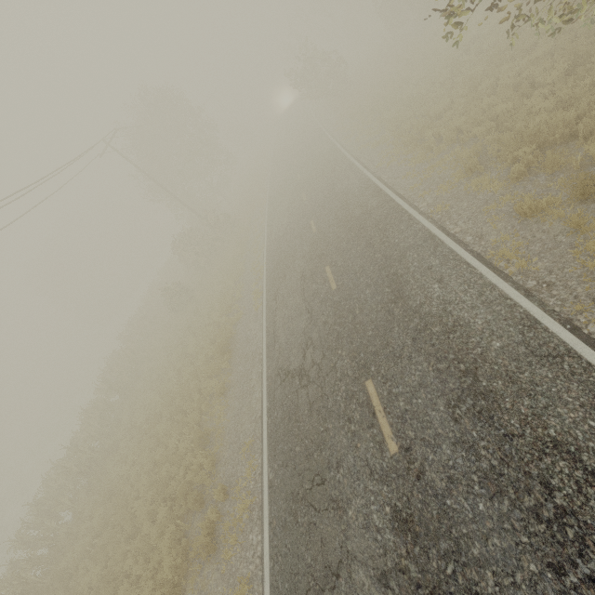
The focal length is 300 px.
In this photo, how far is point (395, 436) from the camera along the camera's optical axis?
596 centimetres

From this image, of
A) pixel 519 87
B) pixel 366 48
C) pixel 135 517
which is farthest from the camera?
pixel 366 48

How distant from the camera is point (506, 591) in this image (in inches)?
150

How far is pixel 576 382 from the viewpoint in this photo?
15.3ft

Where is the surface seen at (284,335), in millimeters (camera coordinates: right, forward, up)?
(-504, 11125, -1408)

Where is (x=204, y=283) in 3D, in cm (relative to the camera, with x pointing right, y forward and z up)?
(-742, 2362, 114)

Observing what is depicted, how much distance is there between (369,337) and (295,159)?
80.5 ft

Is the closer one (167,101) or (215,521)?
(215,521)

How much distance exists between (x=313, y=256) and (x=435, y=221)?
5315 mm

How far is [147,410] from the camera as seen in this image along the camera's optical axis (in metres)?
16.5

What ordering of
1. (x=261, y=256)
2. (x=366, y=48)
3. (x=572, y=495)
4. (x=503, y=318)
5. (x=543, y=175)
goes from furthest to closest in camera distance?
1. (x=366, y=48)
2. (x=261, y=256)
3. (x=543, y=175)
4. (x=503, y=318)
5. (x=572, y=495)

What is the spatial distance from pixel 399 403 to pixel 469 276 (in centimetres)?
351

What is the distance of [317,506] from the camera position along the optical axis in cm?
623

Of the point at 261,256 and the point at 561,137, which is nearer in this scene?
the point at 561,137

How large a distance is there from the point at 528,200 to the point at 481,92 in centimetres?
766

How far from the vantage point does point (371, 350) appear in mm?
7734

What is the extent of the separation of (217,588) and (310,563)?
3026 millimetres

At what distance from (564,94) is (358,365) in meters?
9.81

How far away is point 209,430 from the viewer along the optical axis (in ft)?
36.0

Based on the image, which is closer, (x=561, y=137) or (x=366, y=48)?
(x=561, y=137)
